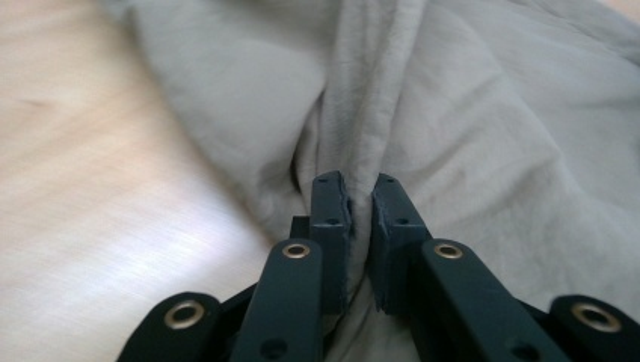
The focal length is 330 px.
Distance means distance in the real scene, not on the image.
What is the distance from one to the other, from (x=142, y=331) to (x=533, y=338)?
0.064 metres

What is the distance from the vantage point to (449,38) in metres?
0.164

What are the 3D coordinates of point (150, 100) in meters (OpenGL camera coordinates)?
(-0.068, 0.033, -0.131)

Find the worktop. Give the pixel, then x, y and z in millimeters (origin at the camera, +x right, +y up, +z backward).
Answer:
(91,196), at (-79, -5, -113)

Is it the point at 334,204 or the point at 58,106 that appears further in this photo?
the point at 58,106

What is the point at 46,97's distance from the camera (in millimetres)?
128

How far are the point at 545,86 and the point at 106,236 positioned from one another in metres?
0.200

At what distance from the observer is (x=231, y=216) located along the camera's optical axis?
0.114 m

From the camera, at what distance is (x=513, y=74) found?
16.1 centimetres

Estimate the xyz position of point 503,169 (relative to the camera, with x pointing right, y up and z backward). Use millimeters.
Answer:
(67, 4, -119)

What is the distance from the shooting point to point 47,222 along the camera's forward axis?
0.107 m

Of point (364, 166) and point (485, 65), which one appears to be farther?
point (485, 65)

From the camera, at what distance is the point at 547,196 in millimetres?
114

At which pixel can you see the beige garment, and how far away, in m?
(483,113), 0.135 m

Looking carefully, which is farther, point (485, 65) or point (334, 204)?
point (485, 65)

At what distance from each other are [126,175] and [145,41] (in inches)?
2.07

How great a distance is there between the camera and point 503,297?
0.058m

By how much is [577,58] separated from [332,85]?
0.140m

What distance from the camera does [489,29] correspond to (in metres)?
0.173
